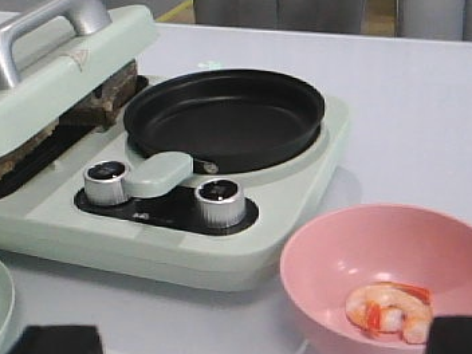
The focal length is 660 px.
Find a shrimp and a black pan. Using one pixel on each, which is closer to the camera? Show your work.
Shrimp: pixel (381, 307), depth ≈ 40.7 cm
Black pan: pixel (239, 120), depth ≈ 57.1 cm
Depths: 40.7 < 57.1
Closer to the camera: shrimp
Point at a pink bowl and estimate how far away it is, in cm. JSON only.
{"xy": [351, 247], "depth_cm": 43.5}
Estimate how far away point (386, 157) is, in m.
0.616
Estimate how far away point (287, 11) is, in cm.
182.0
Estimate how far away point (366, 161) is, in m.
0.611
